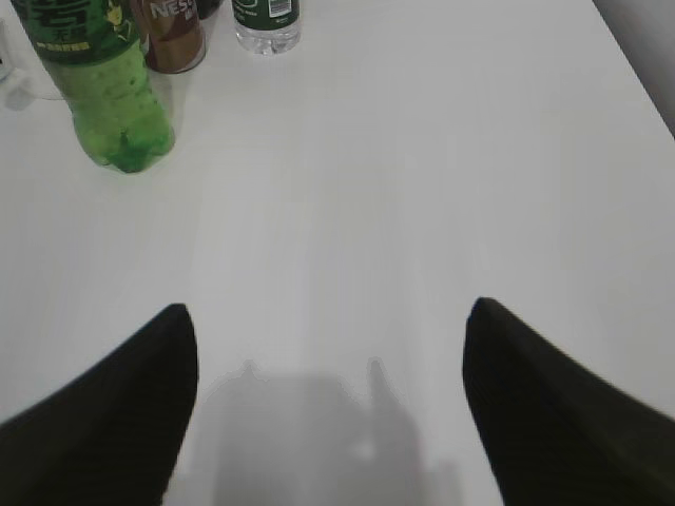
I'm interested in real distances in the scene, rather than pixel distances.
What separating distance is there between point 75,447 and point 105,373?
0.068 ft

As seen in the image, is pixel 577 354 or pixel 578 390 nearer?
pixel 578 390

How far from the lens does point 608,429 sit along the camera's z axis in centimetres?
7.0

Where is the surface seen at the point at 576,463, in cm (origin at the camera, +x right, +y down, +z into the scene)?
(3.3, 3.2, 7.2)

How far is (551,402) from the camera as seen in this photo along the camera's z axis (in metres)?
0.081

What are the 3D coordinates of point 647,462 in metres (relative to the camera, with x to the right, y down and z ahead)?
(0.036, 0.027, 0.062)

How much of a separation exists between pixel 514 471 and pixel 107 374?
0.244 feet

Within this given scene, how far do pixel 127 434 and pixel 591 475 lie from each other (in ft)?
0.225

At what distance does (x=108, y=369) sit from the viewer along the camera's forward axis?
8.8 cm

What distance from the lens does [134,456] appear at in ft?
0.283

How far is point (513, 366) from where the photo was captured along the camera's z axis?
3.73 inches

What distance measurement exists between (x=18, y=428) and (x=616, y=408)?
3.33 inches

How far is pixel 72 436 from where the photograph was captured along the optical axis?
0.228 ft

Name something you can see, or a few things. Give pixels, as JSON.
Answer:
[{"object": "sprite", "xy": [104, 95]}]

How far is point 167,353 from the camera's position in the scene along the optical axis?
99 millimetres

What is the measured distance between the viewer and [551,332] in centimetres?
30.5

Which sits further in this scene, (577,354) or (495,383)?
(577,354)

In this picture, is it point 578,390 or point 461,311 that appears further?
point 461,311
